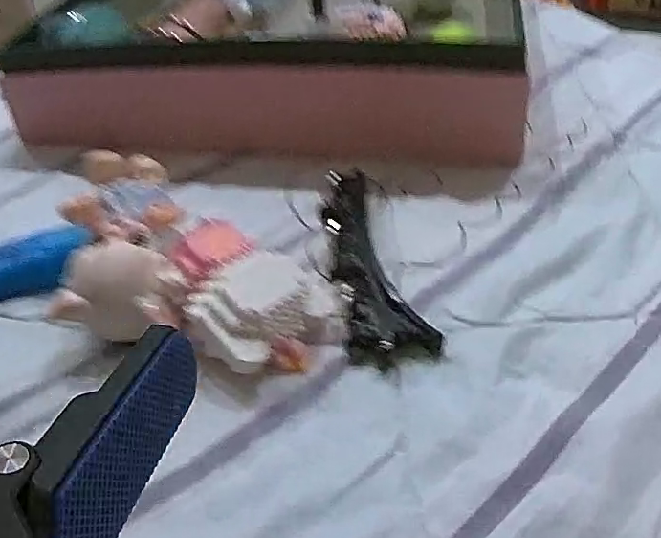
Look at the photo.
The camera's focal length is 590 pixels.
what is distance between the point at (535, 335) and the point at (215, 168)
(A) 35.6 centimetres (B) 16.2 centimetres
B
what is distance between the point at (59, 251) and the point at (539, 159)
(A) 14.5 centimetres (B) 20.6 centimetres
B
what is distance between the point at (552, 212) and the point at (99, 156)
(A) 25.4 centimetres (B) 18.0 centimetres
B
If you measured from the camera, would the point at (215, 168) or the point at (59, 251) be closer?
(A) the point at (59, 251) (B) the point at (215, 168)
A
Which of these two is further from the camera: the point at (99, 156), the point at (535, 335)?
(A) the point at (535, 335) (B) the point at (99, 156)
B
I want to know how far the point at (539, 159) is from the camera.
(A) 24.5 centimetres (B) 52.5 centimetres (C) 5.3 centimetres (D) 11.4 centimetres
A
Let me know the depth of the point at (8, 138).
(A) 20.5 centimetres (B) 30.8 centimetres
B
